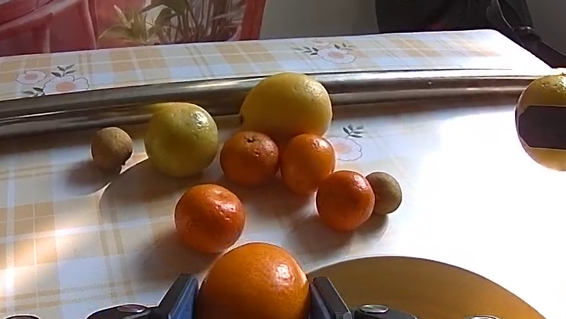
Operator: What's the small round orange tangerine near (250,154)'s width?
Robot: 0.037 m.
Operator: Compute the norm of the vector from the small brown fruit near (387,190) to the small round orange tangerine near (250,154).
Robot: 0.089 m.
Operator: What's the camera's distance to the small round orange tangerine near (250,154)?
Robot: 0.310 m.
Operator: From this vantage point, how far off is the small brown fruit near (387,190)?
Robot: 0.307 m.
